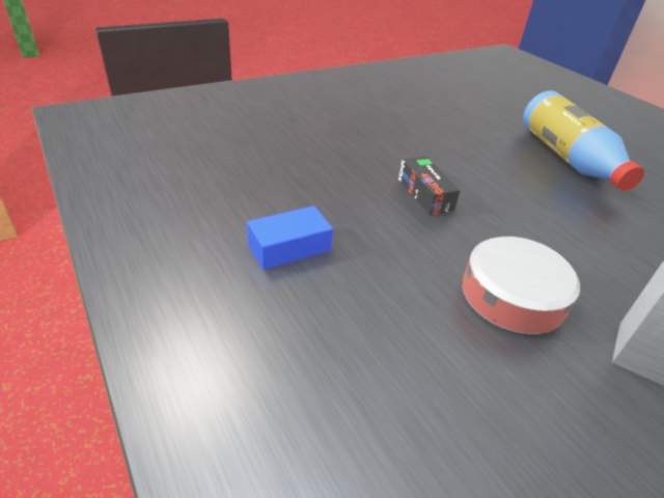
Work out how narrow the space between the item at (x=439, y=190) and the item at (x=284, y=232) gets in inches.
4.6 inches
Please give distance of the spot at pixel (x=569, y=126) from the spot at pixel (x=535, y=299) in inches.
12.4 inches
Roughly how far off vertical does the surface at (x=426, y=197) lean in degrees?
0 degrees
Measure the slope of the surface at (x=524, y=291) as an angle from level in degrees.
0 degrees
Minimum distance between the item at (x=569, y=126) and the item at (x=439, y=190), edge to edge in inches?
7.0 inches
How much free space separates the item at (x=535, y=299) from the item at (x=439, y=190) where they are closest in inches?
3.2 inches
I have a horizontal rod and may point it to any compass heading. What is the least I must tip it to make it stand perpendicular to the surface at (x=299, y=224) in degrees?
90 degrees
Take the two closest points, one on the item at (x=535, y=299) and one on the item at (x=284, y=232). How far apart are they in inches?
4.6 inches
